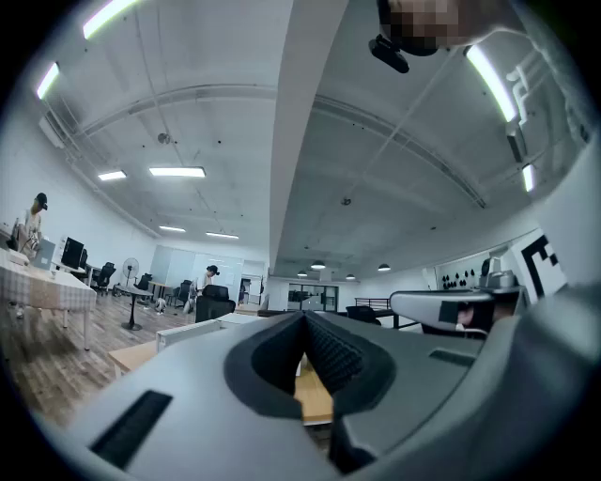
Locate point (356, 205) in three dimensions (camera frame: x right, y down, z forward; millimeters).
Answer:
(1101, -708, 2661)

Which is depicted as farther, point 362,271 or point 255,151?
point 362,271

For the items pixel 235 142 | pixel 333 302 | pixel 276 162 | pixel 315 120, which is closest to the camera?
pixel 276 162

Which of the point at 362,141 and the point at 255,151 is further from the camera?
the point at 255,151

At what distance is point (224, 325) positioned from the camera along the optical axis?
0.573 m

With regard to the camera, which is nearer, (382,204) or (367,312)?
(367,312)

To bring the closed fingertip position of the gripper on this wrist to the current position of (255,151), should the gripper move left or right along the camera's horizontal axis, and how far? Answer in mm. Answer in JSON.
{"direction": "left", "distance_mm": 775}

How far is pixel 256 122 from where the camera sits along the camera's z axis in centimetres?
168.5

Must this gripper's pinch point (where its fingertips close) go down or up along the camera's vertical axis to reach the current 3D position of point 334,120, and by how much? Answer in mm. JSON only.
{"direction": "up", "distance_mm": 1556}

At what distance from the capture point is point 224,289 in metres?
1.583

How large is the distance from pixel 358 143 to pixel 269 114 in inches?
51.76

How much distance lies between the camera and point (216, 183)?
8.907ft

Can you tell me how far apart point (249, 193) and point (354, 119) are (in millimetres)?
2478

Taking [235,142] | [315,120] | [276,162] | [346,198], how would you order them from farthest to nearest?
1. [346,198]
2. [235,142]
3. [315,120]
4. [276,162]

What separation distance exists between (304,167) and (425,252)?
500.2 centimetres

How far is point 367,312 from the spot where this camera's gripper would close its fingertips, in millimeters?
1386

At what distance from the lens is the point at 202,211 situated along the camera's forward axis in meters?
3.540

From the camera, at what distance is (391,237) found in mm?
3594

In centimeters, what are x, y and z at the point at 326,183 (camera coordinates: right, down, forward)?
(43.2, -97.2, 228.5)

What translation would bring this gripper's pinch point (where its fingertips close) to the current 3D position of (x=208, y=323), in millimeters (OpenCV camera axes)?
(-407, 307, 391)

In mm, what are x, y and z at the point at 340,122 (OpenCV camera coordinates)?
(497, -1490, 1444)

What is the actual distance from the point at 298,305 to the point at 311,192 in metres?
4.094

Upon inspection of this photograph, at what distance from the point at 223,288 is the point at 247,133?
2.297m

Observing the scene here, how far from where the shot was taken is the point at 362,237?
3.675 metres

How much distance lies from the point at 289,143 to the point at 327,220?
235.5cm

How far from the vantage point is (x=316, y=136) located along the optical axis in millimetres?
1633

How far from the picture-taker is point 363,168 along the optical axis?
77.94 inches
